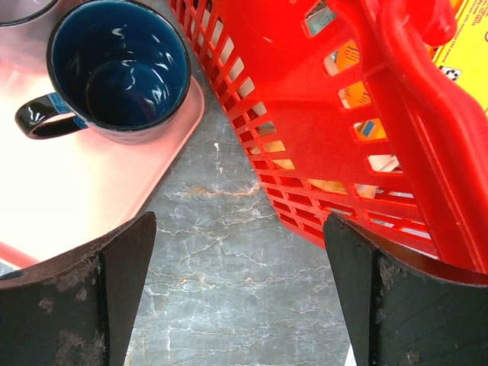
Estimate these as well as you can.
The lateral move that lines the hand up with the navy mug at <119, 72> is 4 in left.
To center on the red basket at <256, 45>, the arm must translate right.
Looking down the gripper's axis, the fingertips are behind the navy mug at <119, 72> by 7 in.
